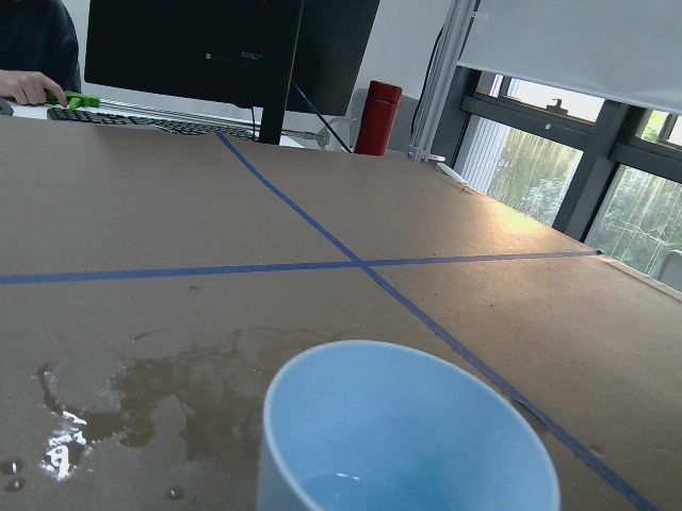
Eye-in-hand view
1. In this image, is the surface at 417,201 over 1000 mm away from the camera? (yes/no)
no
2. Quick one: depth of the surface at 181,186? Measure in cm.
50.4 cm
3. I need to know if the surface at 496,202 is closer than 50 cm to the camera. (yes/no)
no
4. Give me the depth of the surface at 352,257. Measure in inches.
17.5 in
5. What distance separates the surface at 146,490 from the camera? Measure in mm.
189 mm
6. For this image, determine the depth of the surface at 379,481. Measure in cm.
16.5 cm
